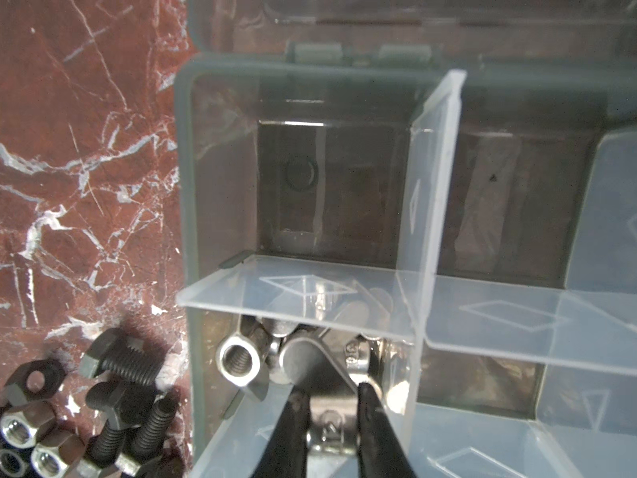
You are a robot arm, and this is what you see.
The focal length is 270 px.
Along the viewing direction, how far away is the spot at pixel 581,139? 10.3 centimeters.
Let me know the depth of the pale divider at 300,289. It's roughly 9.5 centimeters from the lens.
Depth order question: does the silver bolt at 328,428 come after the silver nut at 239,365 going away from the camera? no
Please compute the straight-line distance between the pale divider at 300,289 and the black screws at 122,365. About 12.0 centimeters apart.
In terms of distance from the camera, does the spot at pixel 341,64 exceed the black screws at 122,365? no
